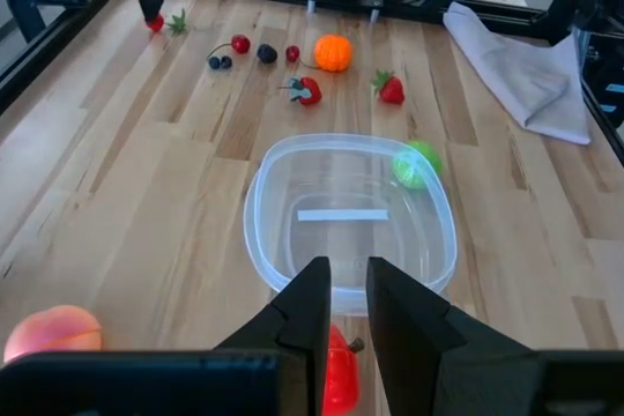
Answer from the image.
Relative to the gripper, is the red fruit seen at [388, 86] on the right?
yes
Is the gripper's fingertip position past the orange toy pumpkin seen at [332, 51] after moving 0.2 meters forward?
no
